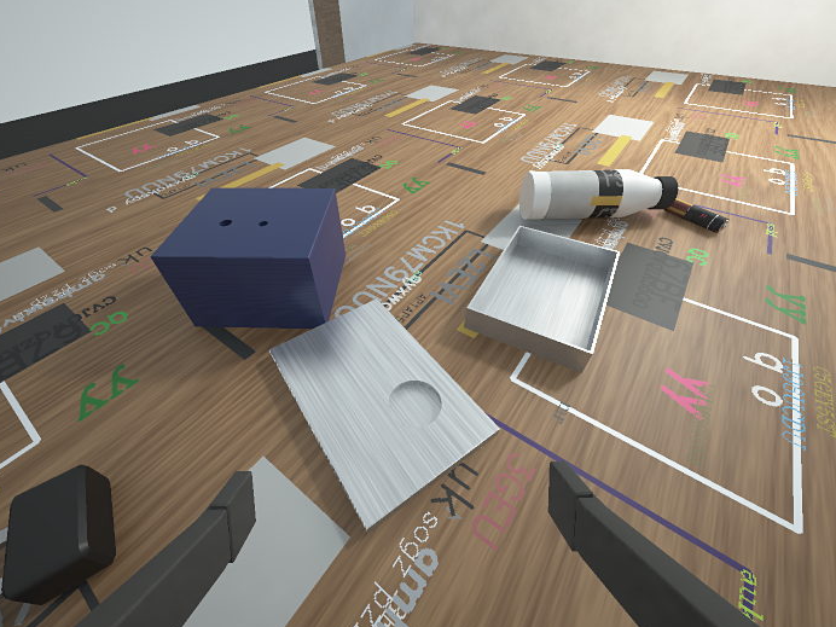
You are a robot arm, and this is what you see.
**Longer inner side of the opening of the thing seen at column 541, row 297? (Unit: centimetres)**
Around 11 centimeters.

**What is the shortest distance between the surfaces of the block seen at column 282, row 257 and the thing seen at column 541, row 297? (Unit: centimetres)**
Around 10 centimeters.

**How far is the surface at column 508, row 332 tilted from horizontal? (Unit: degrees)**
Around 90 deg.

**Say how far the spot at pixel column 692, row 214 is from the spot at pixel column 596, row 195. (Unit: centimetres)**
Around 10 centimeters.

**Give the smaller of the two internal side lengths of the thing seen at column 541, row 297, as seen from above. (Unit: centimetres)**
Around 8 centimeters.

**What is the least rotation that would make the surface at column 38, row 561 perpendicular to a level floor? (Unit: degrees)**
Around 88 deg.

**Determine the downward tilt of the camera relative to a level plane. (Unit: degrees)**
Around 46 deg.

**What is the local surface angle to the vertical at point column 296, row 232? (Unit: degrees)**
Around 90 deg.

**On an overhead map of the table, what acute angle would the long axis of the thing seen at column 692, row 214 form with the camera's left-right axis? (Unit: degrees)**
Around 55 deg.

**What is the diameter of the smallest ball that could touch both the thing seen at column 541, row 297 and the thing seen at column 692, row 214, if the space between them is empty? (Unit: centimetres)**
Around 12 centimeters.

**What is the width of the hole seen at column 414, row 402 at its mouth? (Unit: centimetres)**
Around 3 centimeters.

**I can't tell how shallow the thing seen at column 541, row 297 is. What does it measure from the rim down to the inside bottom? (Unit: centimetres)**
Around 2 centimeters.

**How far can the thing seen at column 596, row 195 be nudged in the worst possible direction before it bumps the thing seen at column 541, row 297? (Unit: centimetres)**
Around 3 centimeters.

